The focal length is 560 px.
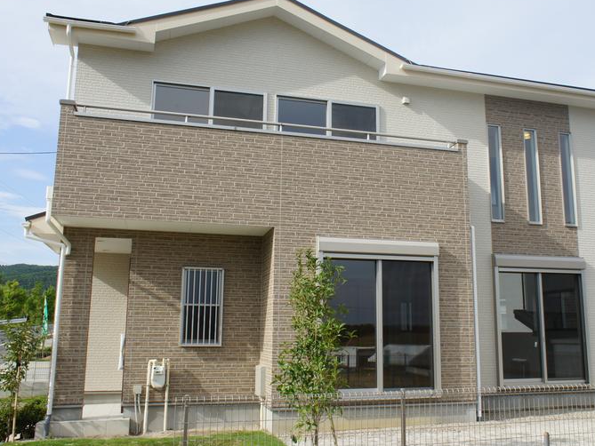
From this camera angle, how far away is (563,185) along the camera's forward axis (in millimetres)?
13426

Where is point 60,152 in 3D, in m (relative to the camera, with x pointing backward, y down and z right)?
(-9.74, -1.19, -3.96)

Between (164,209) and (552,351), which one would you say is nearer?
(164,209)

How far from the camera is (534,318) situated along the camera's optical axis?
12.2 metres

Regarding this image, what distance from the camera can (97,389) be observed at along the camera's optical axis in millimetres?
12276

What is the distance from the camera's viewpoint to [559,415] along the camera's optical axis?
27.4ft

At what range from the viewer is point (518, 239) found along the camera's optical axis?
12.8 m

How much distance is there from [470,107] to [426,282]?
4979 millimetres

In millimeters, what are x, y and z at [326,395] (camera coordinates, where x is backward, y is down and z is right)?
(-7159, 2207, 380)

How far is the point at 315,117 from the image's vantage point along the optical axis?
12.2m

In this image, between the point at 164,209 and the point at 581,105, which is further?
the point at 581,105

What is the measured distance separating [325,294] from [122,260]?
6627 mm

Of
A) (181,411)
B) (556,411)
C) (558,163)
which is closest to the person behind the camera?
(556,411)

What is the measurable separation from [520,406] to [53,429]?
342 inches

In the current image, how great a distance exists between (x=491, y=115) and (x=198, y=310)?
8.16m

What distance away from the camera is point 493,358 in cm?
1191

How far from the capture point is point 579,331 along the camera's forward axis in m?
12.5

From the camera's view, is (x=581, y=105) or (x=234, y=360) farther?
(x=581, y=105)

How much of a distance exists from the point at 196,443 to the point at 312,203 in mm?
4502

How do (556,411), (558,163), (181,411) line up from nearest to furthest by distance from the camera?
(556,411) → (181,411) → (558,163)

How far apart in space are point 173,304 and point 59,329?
197cm

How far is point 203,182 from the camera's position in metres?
10.1

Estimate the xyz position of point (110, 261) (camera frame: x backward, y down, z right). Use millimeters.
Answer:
(-12659, 847, -4076)
